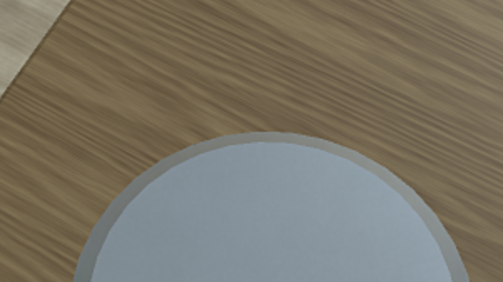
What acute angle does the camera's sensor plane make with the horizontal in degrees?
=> approximately 24 deg
